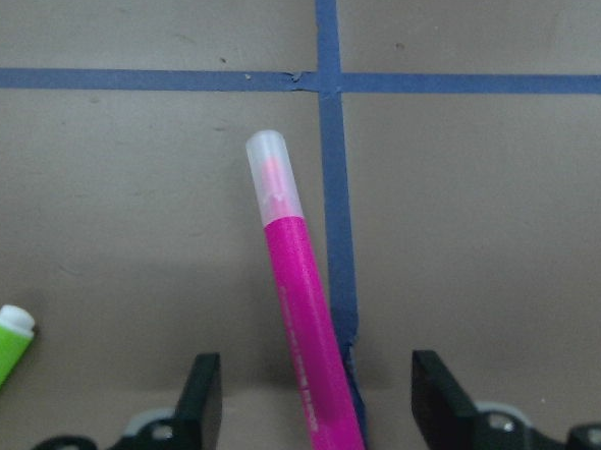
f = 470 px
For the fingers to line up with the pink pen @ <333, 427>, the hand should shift 0.5 cm right.
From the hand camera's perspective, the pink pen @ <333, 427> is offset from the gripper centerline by 0.9 cm down.
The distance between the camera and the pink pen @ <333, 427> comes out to 14.6 cm.
